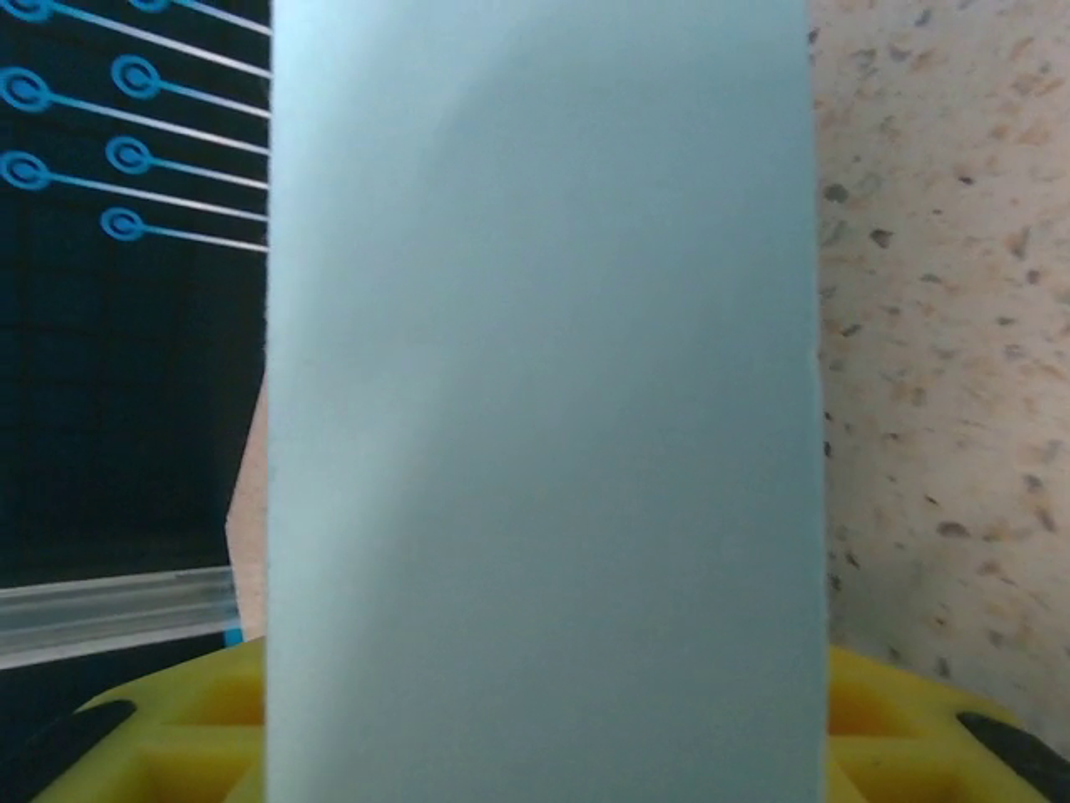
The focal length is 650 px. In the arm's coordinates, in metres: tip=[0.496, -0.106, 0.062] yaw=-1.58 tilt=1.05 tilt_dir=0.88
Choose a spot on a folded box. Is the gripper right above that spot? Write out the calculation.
Folded box: pixel (544, 419)
Going straight down, the gripper lands at: (754, 601)
Gap right in the image: about 0.038 m (measured parallel to the ground, though from here the point appears left of the landing spot)
Gap up in the image: about 0.027 m
Image right, in the arm's axes = (cos(yaw), sin(yaw)) = (cos(-1.58), sin(-1.58)) = (-0.009, -1.000)
Image up, in the arm's axes = (-sin(yaw), cos(yaw)) = (1.000, -0.009)
Move = gap right * image right + gap up * image up = 0.038 * (-0.009, -1.000) + 0.027 * (1.000, -0.009) = (0.027, -0.038) m
New position = tip + move = (0.496, -0.106) + (0.027, -0.038) = (0.523, -0.144) m
Distance to move = sqrt(0.027^2 + (-0.038)^2) = 0.047 m
Lined up (within 0.02 m)? 0.047 >= 0.02, so no
